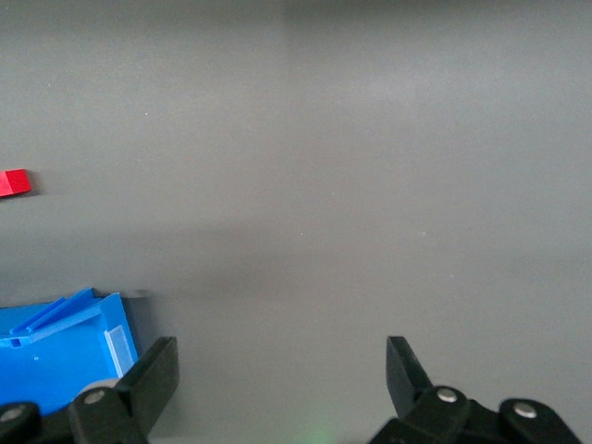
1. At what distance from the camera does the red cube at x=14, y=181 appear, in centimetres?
54 centimetres
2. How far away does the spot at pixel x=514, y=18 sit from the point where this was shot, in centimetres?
47 centimetres
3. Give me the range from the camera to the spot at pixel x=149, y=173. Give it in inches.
22 inches
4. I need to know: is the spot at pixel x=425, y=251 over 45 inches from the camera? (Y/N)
N
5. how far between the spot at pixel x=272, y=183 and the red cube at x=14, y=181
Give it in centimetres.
39 centimetres
